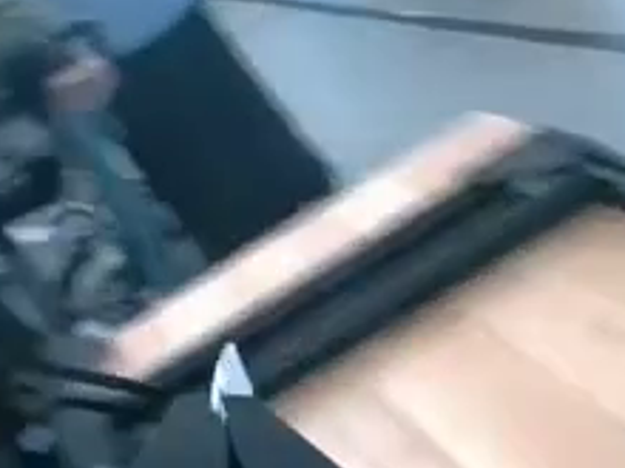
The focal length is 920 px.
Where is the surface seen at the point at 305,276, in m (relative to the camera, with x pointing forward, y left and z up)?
(0.597, 0.007, -0.027)

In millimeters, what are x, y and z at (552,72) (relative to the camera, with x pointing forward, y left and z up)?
(2453, -573, 394)

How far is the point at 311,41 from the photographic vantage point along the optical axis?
3669mm

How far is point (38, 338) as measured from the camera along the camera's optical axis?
483 millimetres

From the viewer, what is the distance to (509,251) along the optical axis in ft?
1.79

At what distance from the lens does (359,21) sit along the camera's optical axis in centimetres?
358.4

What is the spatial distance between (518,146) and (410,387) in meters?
0.20

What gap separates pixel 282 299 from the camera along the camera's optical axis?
57.6 cm

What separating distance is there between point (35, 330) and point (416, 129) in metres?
2.10

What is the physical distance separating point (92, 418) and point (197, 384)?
68 millimetres

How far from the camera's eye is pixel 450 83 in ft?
8.82

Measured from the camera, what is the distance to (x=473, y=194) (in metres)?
0.59

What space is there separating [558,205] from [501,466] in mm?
188

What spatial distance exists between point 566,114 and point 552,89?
0.545ft

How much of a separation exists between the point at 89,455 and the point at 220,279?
0.21 metres

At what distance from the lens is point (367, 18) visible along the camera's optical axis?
3.57m

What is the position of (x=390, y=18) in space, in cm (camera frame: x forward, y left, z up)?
(349.2, -26.1, 77.3)

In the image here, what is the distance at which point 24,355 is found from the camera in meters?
0.47
